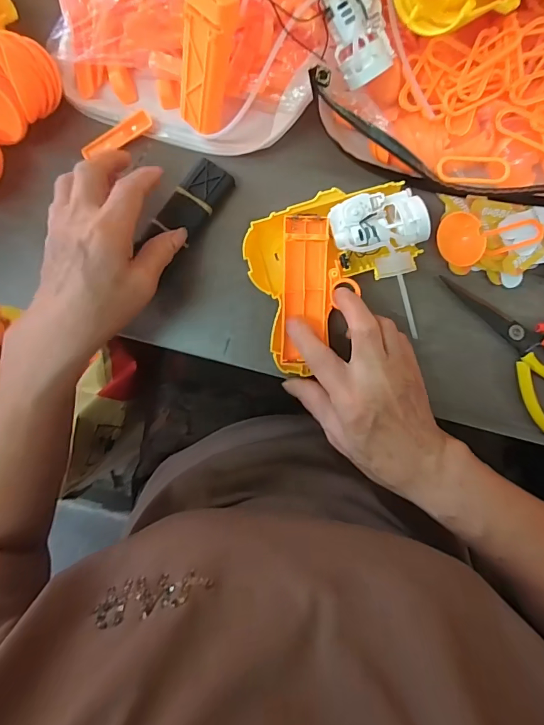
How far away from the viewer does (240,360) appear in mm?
347

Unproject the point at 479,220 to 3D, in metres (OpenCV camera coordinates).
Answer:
(0.166, -0.115, 0.313)

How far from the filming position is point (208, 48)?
0.813ft

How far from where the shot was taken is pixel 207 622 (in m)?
0.22

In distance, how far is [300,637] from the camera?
0.23 metres

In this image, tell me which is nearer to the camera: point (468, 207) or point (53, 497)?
point (468, 207)

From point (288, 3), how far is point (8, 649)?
1.223ft

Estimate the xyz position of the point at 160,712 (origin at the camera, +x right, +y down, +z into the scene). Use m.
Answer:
(-0.041, 0.130, 0.194)

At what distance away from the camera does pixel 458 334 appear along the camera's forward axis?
336mm

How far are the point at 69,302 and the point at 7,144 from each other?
177 mm

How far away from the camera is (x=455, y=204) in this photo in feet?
1.06

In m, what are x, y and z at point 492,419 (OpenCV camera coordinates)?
(0.176, 0.042, 0.340)

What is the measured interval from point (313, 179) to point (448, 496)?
0.857ft

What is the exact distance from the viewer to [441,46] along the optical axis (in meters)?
0.27

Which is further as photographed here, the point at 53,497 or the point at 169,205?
the point at 53,497

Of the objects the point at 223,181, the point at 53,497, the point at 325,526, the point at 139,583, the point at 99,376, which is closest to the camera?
the point at 139,583

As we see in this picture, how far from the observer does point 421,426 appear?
0.29 meters

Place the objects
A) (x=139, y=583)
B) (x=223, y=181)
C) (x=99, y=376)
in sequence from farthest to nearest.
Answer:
(x=99, y=376), (x=223, y=181), (x=139, y=583)

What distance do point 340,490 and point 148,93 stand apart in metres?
0.35

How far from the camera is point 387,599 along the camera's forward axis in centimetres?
24.0

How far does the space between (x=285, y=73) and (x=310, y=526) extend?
315 millimetres

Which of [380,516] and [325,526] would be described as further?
[380,516]

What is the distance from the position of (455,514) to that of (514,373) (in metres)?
0.12
